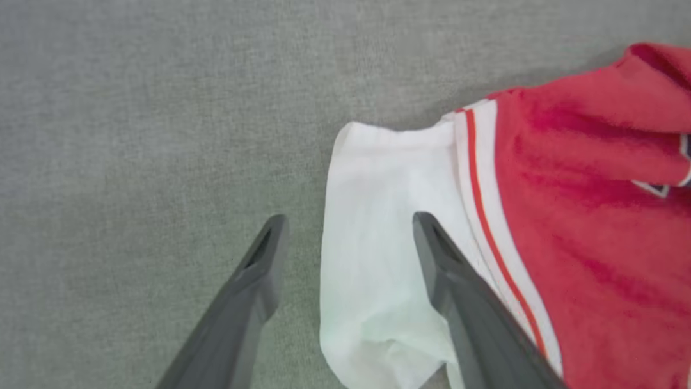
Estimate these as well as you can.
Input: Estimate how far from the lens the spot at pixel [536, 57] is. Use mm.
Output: Estimated at 154 millimeters.
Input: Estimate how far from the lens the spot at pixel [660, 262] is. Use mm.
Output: Estimated at 143 millimeters.
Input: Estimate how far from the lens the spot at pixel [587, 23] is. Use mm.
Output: Estimated at 157 millimeters.
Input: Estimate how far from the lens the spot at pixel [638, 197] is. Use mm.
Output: Estimated at 144 millimeters.
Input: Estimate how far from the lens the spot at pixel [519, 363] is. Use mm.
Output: Estimated at 58 millimeters.
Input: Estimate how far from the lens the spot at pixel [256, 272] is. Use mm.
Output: Estimated at 79 millimeters.
